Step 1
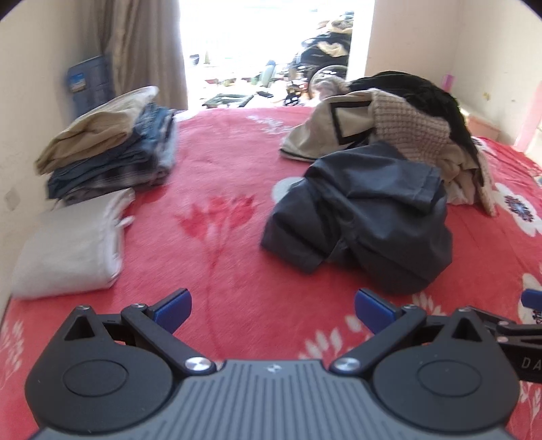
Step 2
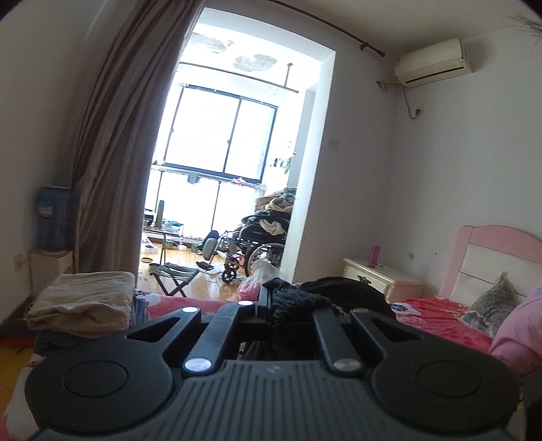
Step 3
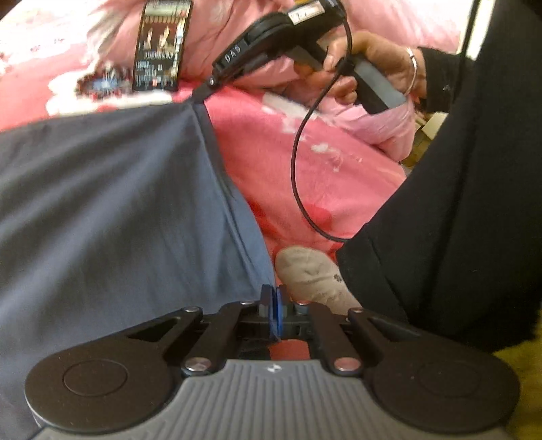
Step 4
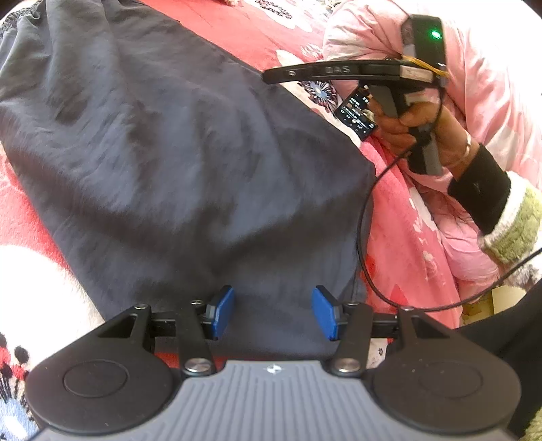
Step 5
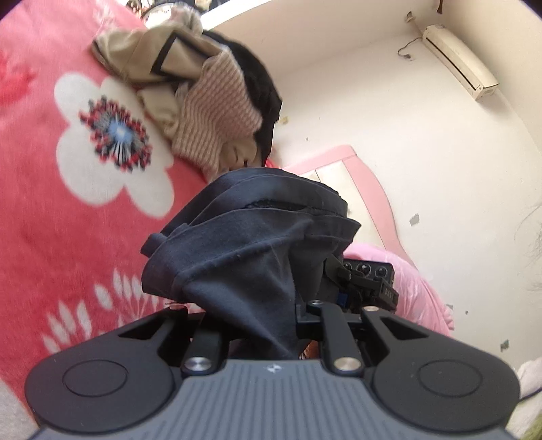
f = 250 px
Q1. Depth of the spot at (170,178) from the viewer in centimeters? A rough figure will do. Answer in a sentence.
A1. I'd say 36 cm.

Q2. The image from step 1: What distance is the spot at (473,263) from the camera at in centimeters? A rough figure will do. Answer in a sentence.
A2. The spot at (473,263) sits about 32 cm away.

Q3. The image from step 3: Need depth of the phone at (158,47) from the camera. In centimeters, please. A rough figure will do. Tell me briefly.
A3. 29 cm or so.

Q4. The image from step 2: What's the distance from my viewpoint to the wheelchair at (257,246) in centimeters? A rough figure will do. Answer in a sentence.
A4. That's 241 cm.

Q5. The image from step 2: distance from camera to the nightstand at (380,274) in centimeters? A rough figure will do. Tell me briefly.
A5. Close to 160 cm.

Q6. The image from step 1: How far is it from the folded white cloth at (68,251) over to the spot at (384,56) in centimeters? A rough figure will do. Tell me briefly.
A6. About 194 cm, straight-line.

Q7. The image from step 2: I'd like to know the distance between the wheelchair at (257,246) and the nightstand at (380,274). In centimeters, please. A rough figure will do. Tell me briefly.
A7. About 121 cm.

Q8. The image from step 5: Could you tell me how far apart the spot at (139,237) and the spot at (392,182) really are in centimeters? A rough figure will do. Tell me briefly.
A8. Estimated: 163 cm.

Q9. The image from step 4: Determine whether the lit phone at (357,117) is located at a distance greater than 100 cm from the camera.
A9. No.

